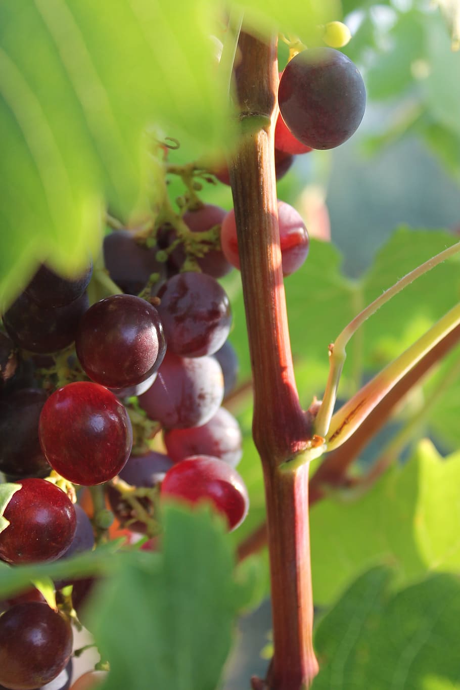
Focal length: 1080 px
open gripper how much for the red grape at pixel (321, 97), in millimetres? roughly 17 millimetres
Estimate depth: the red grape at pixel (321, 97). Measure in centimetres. The red grape at pixel (321, 97) sits about 21.3 centimetres away.
